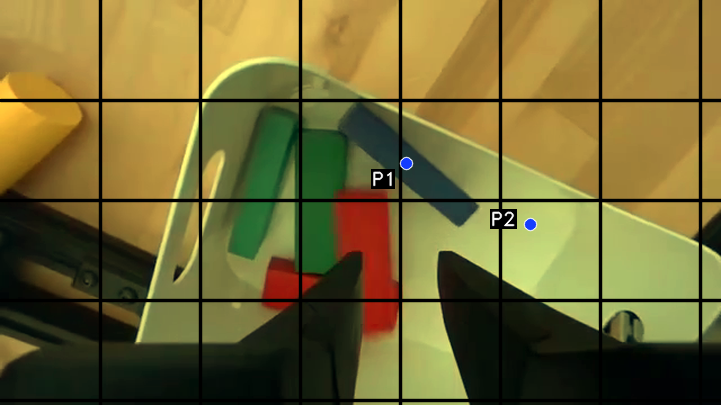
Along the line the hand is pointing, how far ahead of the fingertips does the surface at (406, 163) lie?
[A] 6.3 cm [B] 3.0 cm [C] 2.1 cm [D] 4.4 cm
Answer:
A
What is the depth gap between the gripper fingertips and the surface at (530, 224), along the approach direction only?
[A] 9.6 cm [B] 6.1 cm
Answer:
A
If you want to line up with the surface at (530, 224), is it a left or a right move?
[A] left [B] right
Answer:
B
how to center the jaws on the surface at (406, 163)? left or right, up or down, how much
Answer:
0.9 cm right and 1.8 cm up
